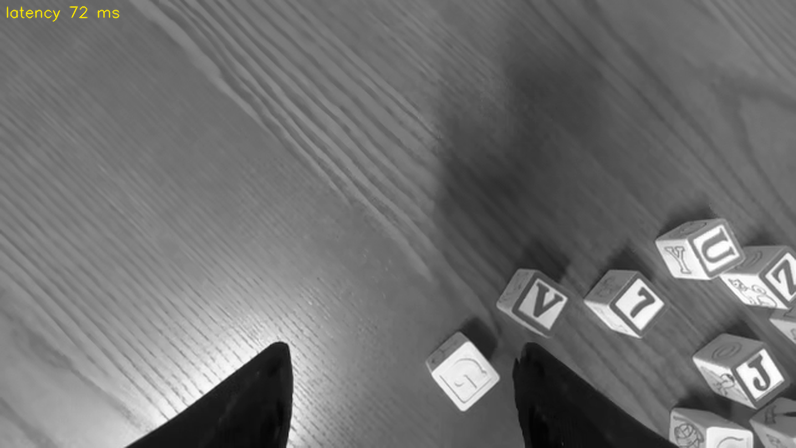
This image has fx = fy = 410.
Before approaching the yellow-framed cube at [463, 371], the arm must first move 3.7cm right and 10.8cm down.
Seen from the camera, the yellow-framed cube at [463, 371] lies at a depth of 23.4cm.
